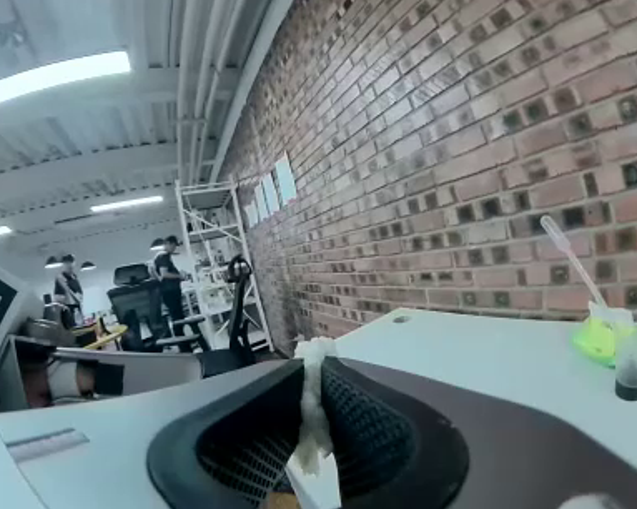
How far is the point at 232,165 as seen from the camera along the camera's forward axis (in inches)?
103.46

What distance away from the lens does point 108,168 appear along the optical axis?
2914 millimetres

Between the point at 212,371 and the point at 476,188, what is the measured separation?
1.548 meters

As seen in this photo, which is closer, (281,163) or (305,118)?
(305,118)

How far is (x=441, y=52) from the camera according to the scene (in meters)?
0.526

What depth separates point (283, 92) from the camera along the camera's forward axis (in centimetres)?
130.5

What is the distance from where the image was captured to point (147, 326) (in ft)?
6.880

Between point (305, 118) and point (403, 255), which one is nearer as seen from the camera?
point (403, 255)

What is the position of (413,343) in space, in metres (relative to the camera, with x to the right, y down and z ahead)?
(0.242, 0.229, 0.608)

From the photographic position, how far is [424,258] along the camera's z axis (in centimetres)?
77.4

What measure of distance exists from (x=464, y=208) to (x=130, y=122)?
368.2 centimetres

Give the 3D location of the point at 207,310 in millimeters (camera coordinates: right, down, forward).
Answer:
(-1161, 594, 2469)

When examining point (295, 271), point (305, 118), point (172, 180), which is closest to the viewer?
point (305, 118)

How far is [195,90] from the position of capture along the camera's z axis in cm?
186.7

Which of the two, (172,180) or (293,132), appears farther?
(172,180)

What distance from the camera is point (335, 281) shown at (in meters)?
1.285

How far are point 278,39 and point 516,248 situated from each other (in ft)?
5.391

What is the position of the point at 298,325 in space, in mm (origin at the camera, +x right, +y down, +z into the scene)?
(-150, 540, 1875)

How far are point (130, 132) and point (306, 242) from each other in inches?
124.95

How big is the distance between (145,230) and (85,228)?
1.153 meters

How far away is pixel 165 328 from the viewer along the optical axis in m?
2.251

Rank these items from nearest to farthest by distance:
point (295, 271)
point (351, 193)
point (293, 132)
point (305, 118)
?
point (351, 193), point (305, 118), point (293, 132), point (295, 271)

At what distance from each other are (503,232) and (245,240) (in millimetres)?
2434
